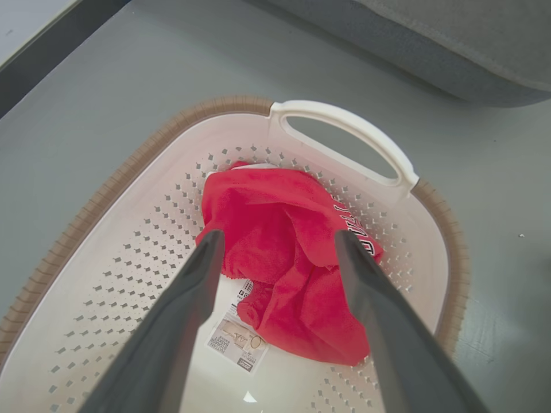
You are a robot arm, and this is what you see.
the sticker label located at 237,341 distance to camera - 281 mm.
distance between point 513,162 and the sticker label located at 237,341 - 382 mm.
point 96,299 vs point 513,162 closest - Point 96,299.
